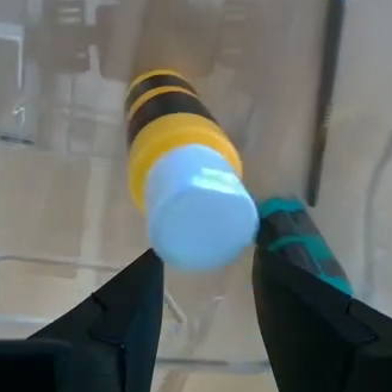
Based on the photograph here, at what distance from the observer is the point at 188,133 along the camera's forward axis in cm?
10.1

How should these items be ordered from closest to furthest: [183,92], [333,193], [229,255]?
1. [229,255]
2. [183,92]
3. [333,193]

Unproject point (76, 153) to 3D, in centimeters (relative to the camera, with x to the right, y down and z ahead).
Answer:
(-5.9, -2.1, 18.8)

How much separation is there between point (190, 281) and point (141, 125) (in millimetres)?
148

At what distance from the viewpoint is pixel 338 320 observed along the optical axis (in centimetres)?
6.7

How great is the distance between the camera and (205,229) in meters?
0.087

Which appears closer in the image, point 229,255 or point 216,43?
point 229,255

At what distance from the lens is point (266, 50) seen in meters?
0.174

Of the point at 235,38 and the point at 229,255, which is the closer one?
the point at 229,255

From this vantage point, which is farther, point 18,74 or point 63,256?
point 63,256

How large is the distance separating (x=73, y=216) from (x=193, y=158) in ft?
0.440

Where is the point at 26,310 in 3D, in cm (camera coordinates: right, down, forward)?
(-10.9, 7.3, 23.9)

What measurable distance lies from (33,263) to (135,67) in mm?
129

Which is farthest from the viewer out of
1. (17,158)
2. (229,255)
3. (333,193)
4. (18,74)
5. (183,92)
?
(333,193)

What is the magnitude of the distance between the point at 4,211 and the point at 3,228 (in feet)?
0.037

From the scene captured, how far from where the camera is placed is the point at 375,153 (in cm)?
20.9

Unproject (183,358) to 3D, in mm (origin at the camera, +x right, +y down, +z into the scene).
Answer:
(-9, 120, 283)

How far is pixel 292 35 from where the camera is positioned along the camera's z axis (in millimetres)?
172

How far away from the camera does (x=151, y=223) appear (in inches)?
3.39

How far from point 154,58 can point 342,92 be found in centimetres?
9.1

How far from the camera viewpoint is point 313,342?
0.071 meters

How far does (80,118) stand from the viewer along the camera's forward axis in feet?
0.589

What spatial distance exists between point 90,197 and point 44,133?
0.133ft
